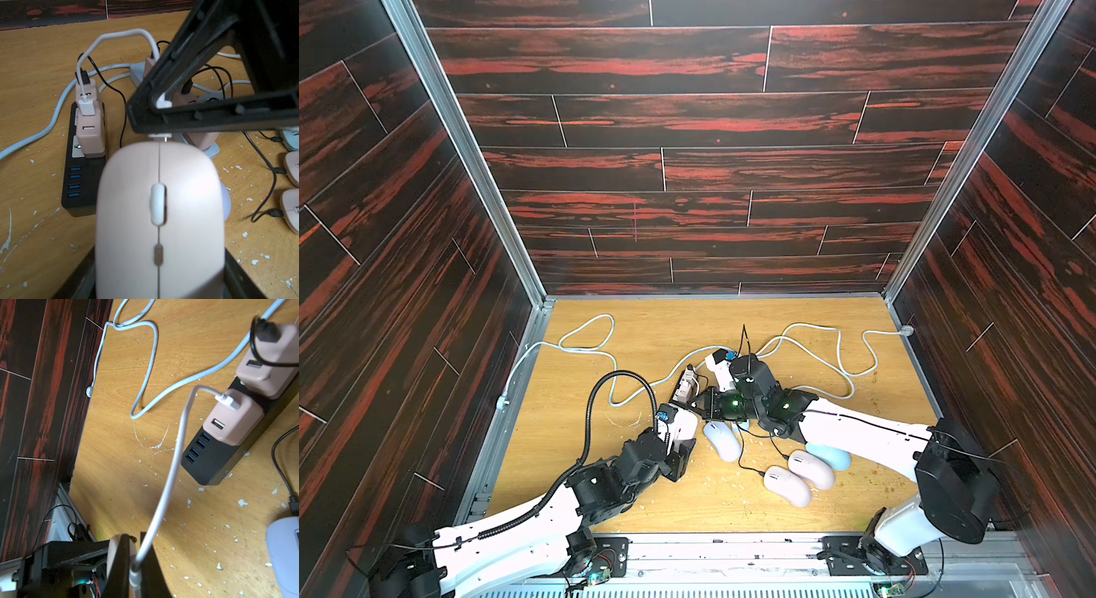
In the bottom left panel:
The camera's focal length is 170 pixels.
**Question:** Do you know how wide the pink charger @ (234, 415) is in cm?
**Answer:** Approximately 4.1 cm.

**Question:** Of the two, the black power strip @ (216, 459) and the pink charger @ (234, 415), which is closest to the camera?
**Answer:** The pink charger.

